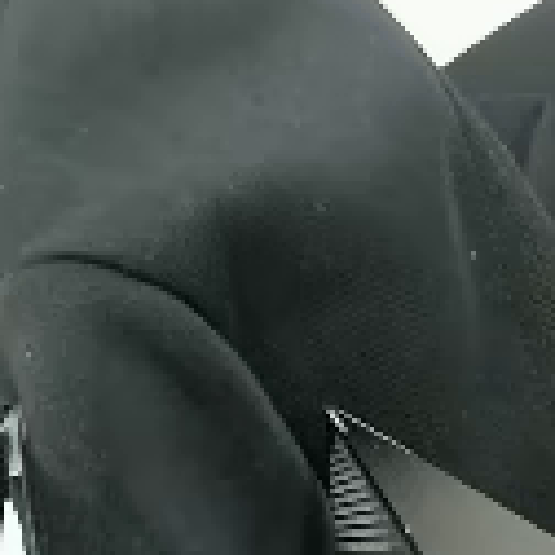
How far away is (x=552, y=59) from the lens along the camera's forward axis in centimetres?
52.2

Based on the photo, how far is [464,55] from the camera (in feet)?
1.820

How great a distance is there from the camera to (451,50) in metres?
0.596

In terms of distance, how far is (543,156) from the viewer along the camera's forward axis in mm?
470
